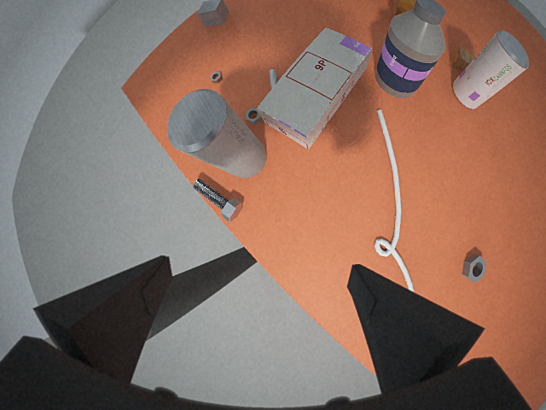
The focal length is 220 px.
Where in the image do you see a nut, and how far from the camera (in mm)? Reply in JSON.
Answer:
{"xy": [250, 114], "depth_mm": 274}

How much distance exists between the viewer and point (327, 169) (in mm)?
257

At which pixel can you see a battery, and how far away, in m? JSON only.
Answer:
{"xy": [273, 78], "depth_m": 0.265}

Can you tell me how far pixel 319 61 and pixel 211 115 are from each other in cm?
16.3

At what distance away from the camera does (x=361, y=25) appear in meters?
0.251

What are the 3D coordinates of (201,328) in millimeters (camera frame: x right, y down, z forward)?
(-478, 827, 1270)

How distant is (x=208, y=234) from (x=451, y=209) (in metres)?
1.236

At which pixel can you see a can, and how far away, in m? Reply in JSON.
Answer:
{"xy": [215, 134], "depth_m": 0.145}

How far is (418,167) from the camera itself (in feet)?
0.765

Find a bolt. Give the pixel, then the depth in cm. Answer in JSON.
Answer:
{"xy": [227, 206], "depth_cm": 25.4}

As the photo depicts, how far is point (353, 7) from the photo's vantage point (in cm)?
25.4

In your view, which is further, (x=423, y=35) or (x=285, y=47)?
(x=285, y=47)

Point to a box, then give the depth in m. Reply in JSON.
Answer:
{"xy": [315, 86], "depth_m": 0.218}

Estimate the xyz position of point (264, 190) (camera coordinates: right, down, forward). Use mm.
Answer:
(-11, -18, 272)

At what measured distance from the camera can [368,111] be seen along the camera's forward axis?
24.8 cm

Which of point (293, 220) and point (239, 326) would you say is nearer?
point (293, 220)

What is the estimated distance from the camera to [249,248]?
0.272 metres

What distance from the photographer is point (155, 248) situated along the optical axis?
1.359 m

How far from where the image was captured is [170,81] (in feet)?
1.030

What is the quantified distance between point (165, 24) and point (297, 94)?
2391mm

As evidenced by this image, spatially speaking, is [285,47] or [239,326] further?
[239,326]

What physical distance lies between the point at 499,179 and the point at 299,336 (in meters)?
1.258

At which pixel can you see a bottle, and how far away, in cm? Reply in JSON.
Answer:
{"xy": [411, 49], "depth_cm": 14.8}
